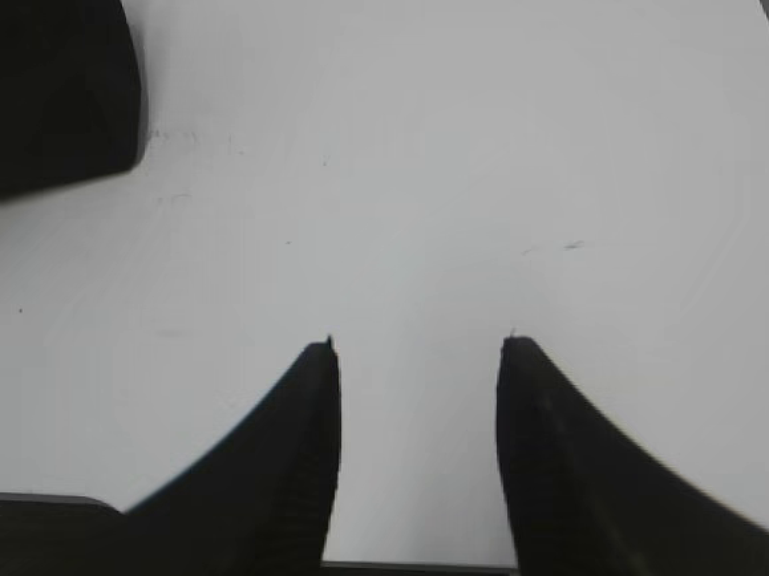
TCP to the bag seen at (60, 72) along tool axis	0.245 m
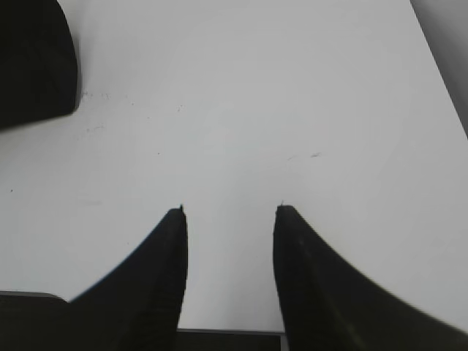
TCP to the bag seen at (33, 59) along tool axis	0.245 m
